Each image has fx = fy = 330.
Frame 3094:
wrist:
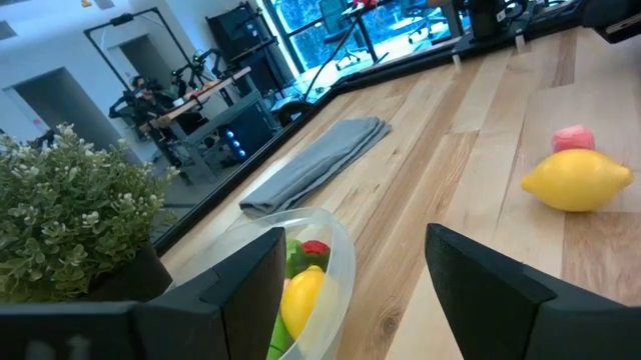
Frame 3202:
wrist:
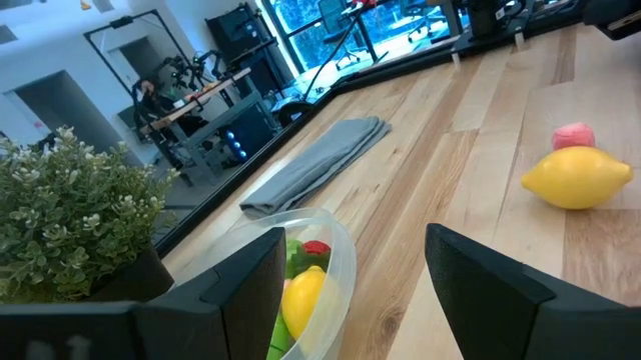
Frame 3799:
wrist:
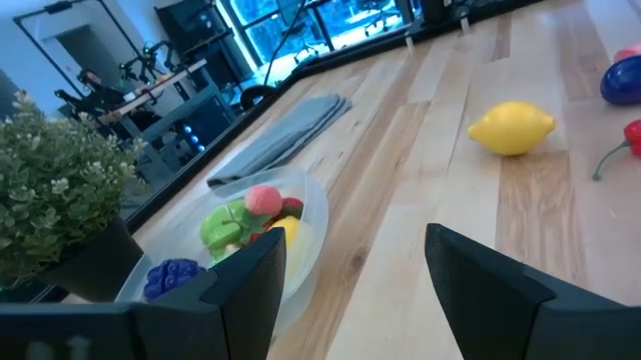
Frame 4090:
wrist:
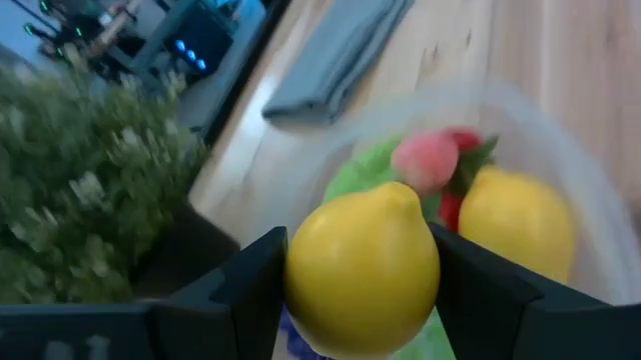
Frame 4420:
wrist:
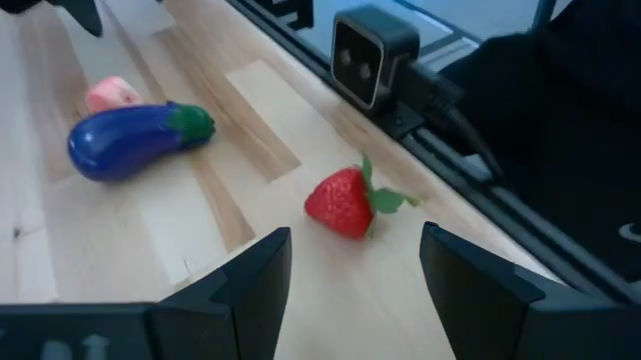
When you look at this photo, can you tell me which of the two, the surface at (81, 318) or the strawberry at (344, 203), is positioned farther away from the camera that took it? The strawberry at (344, 203).
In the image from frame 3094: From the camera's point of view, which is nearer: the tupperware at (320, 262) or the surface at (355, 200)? The tupperware at (320, 262).
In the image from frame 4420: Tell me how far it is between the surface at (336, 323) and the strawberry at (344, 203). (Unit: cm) Roughly 5.2cm.
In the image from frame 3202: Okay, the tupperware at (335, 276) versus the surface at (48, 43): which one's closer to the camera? The tupperware at (335, 276).
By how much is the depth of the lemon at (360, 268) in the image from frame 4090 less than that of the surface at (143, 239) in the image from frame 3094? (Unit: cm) 24.2cm.
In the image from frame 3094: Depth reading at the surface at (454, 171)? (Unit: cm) Roughly 34.3cm.
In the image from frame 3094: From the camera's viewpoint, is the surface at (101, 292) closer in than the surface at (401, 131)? Yes.
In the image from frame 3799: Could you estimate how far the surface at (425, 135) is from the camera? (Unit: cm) Roughly 36.3cm.
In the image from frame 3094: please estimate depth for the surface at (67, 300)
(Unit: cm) Roughly 27.8cm.
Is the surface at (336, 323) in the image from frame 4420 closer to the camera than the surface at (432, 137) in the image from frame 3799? Yes.
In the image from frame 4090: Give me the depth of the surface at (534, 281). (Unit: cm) Roughly 6.5cm.
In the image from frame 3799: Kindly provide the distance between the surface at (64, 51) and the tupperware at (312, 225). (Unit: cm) Roughly 423.4cm.
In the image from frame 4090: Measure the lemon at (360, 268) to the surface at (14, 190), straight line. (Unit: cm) Roughly 15.7cm.
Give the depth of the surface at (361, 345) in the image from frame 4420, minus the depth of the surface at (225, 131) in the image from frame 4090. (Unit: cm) -30.2cm.
